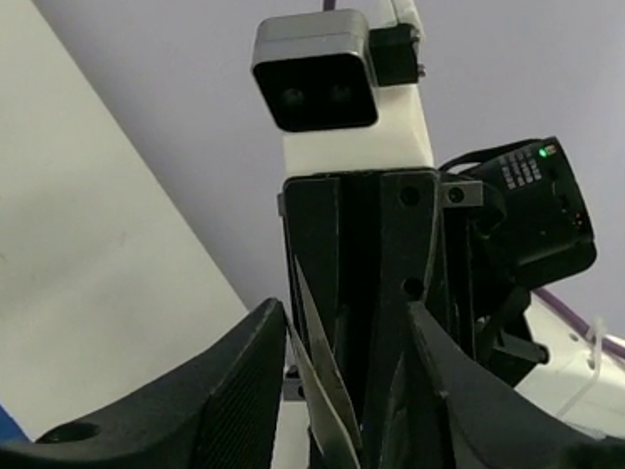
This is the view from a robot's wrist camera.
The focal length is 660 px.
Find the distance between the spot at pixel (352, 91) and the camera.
Estimated at 23.7 cm.
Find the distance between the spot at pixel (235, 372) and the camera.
Estimated at 9.8 cm.
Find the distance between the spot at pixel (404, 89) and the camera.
Estimated at 24.7 cm.
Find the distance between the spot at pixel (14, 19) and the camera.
Estimated at 73.4 cm.
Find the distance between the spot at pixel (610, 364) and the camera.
Estimated at 38.6 cm.
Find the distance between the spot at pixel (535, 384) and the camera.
Estimated at 36.5 cm.
